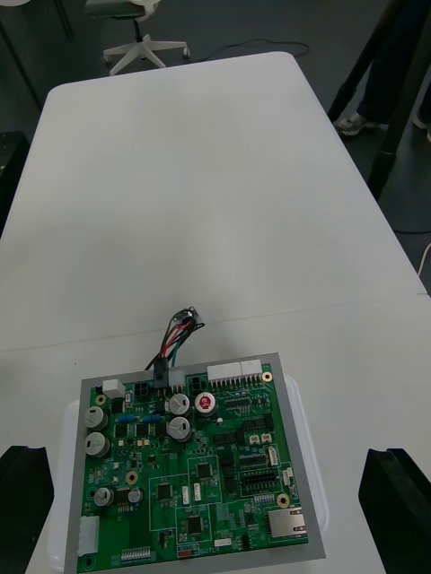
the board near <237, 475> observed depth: 0.285m.
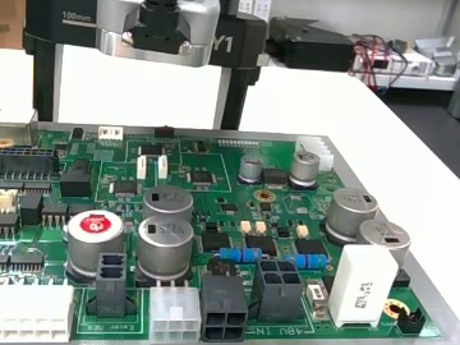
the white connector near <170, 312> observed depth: 0.146m.
